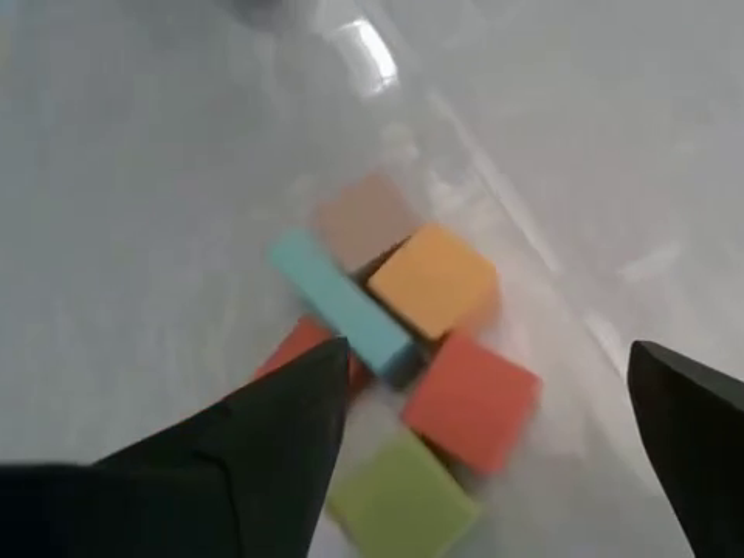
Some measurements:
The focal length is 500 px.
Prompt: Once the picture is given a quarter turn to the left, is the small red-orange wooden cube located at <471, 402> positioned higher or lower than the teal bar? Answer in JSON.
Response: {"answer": "higher"}

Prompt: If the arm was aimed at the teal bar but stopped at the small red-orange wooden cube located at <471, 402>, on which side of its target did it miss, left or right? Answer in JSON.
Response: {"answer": "right"}

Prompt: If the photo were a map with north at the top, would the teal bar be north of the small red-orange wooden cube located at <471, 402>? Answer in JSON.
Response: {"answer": "yes"}

